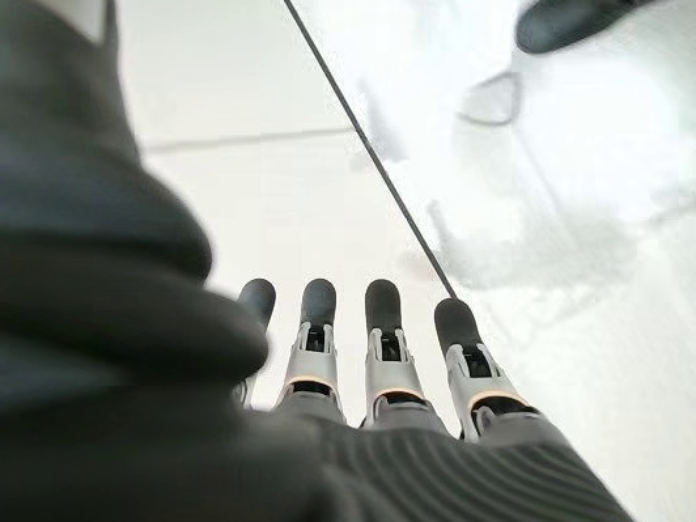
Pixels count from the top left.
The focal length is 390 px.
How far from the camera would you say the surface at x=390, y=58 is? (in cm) 57.3 cm
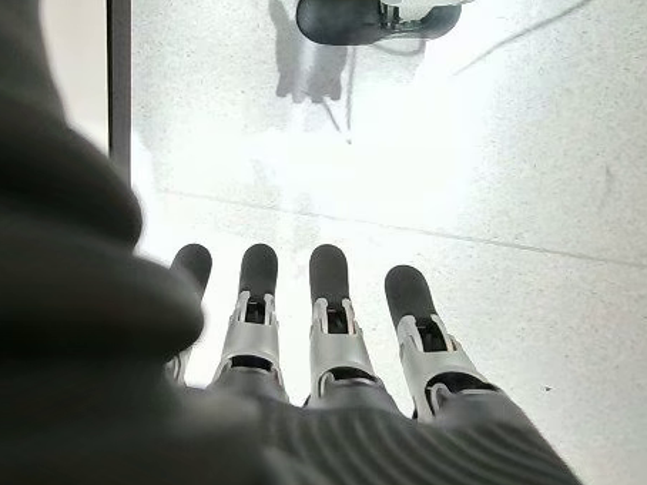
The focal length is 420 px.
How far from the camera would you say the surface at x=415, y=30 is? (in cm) 52.6 cm
